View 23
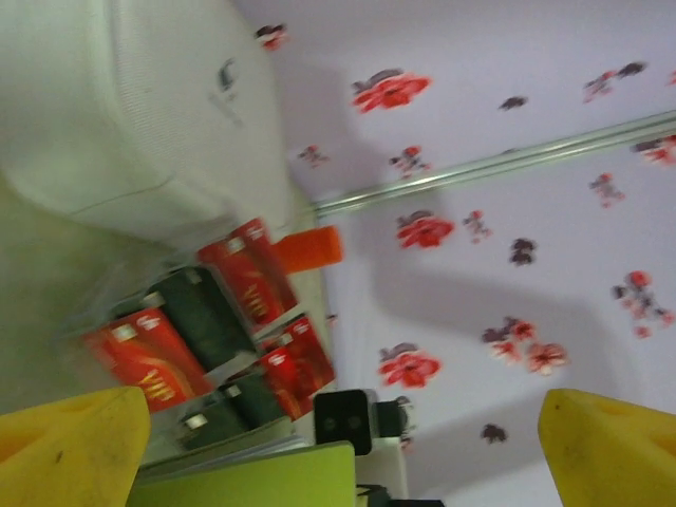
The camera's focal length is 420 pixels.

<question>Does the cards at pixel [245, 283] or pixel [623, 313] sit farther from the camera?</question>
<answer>pixel [623, 313]</answer>
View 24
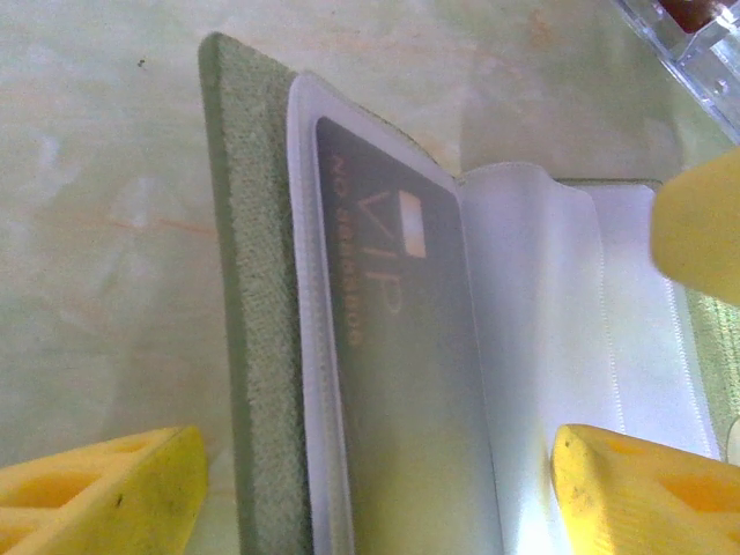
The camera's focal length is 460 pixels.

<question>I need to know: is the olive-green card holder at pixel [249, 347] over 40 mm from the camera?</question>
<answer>yes</answer>
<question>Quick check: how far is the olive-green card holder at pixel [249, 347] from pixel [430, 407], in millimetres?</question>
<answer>39</answer>
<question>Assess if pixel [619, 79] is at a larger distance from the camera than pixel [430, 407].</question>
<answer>yes</answer>
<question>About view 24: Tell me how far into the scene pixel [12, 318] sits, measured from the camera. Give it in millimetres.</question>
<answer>88</answer>
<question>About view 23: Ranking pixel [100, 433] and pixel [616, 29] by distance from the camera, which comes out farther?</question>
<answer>pixel [616, 29]</answer>
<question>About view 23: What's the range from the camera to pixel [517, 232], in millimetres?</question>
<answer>808</answer>
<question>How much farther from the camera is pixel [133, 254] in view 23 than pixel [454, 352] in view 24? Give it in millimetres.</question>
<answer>242</answer>
